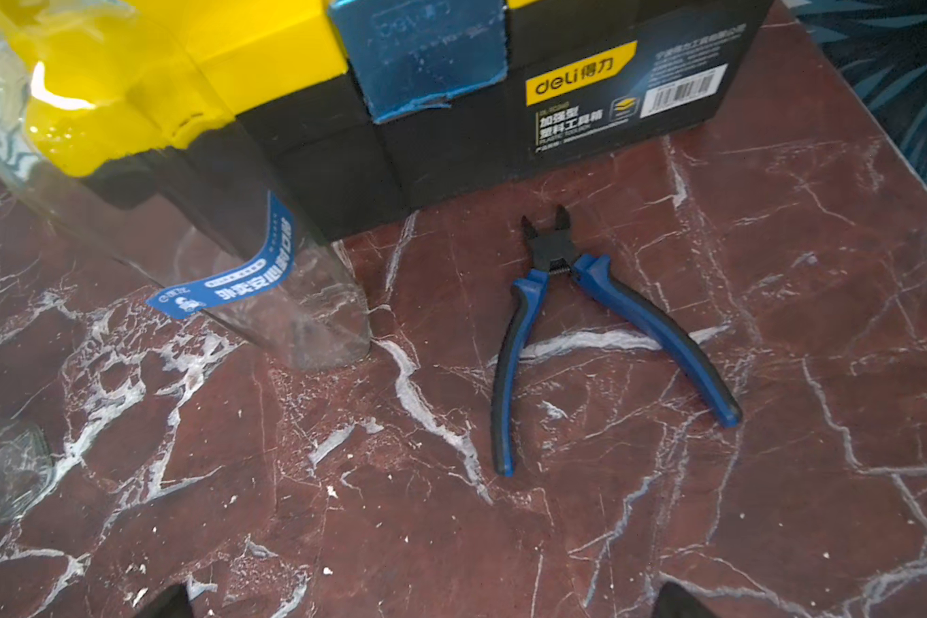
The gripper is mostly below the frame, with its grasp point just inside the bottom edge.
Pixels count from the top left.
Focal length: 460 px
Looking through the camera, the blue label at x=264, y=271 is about 19 cm away.
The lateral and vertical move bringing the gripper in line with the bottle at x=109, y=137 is 9 cm left and 8 cm up.
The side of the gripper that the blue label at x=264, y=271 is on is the left.
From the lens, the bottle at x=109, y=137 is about 13 cm away.
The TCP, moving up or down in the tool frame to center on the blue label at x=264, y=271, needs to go 3 cm up.
